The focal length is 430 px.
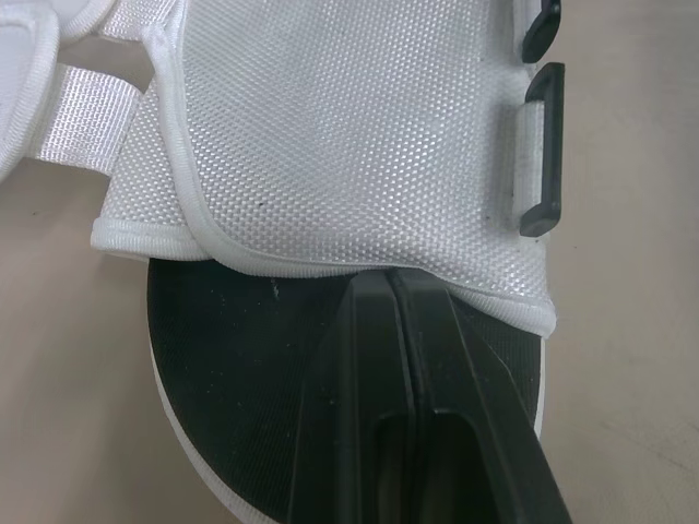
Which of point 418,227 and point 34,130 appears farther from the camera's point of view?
point 34,130

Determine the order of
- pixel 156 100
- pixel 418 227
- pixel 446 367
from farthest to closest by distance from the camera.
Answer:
pixel 156 100 > pixel 418 227 > pixel 446 367

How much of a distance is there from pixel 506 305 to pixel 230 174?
6.8 cm

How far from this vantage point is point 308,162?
99 millimetres

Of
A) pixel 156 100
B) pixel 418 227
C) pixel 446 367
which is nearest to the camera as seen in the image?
pixel 446 367

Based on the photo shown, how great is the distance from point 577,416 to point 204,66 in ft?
0.438

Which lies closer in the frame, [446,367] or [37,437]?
[446,367]

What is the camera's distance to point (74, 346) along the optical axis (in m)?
0.133

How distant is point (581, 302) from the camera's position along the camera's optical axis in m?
0.124

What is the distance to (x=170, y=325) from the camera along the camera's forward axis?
0.102m

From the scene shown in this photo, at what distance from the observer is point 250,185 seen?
0.098 meters

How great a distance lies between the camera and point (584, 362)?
0.376 ft

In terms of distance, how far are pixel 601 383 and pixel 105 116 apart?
157mm

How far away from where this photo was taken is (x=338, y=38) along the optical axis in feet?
0.379

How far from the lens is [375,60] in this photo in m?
0.111

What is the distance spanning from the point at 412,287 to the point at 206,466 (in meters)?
0.058

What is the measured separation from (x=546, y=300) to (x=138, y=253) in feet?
0.317

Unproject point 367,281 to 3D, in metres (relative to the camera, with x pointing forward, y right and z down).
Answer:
(0.080, 0.003, 0.003)

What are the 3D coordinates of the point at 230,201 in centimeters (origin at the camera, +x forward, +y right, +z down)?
(9.7, -2.7, -1.4)

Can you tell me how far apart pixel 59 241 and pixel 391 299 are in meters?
0.140

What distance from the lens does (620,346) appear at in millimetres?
116

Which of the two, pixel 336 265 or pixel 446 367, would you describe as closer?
pixel 446 367

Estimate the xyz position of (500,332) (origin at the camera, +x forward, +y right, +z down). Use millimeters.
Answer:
(93, 32, 15)
